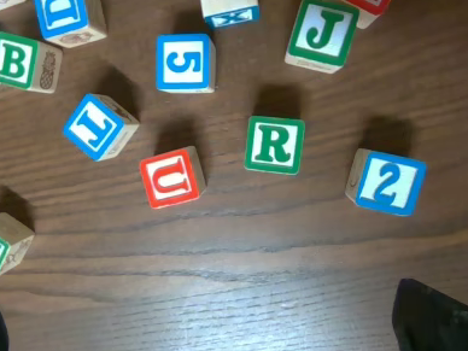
Which way would a fan aimed from the green picture cube at x=276, y=134 at the cropped cube at x=66, y=0 push the air, left or right as seen by the camera?
a) right
b) left
=> b) left
With x increasing rightward in the image, would sorting the list [the cropped cube at x=66, y=0, the green picture cube at x=276, y=134] by ascending x leave it unchanged?
a) no
b) yes
=> b) yes
